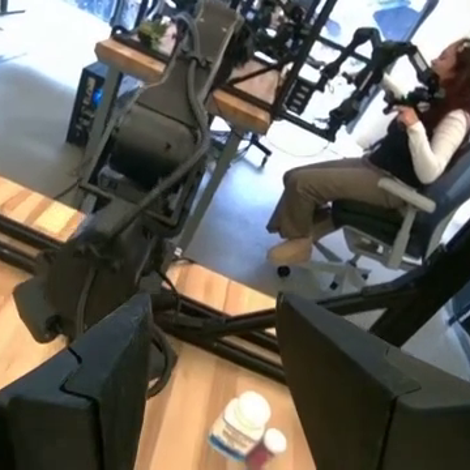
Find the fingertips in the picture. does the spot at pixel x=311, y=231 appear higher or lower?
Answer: Higher
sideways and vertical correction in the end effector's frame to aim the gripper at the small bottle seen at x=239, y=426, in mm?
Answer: Right: 62 millimeters, then down: 310 millimeters
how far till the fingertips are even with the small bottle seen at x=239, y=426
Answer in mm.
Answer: 283 millimeters
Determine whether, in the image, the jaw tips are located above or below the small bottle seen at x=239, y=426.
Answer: Above
